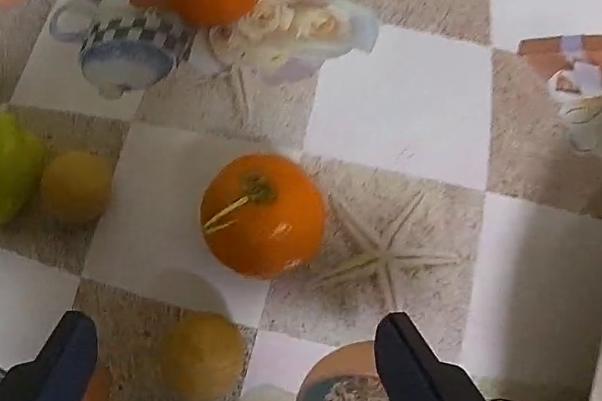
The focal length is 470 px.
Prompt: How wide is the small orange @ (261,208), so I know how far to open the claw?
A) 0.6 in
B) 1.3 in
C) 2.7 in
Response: B) 1.3 in

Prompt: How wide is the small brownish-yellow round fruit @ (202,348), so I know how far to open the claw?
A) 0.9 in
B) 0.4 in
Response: A) 0.9 in

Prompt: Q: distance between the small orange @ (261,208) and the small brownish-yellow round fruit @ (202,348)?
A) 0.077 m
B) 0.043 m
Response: B) 0.043 m

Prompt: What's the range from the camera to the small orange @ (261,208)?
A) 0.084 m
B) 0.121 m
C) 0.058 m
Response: B) 0.121 m

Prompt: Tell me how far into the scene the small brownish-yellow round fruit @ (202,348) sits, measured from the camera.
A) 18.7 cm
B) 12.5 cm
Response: B) 12.5 cm

